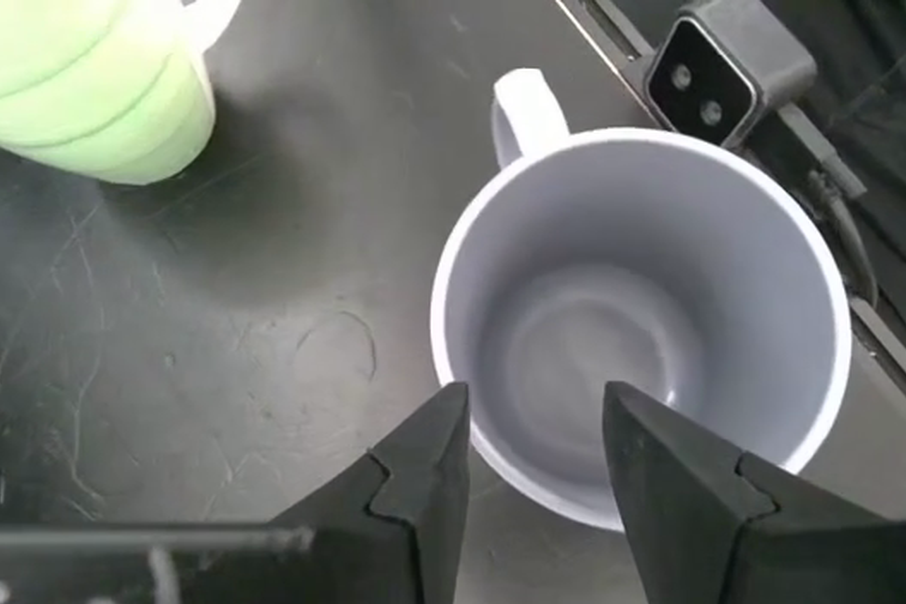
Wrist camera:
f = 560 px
[request] With the mug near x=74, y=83 as the goal, is the required motion of the cup to the left or to the right in the image?
[reply] Left.
[request] Is the gripper's fingertip position past the cup after moving 0.03 m forward? Return a boolean.
[reply] False
[request] Would the fingertips go beyond being level with the mug if the gripper moved 0.05 m the way it points? Return a boolean.
[reply] False
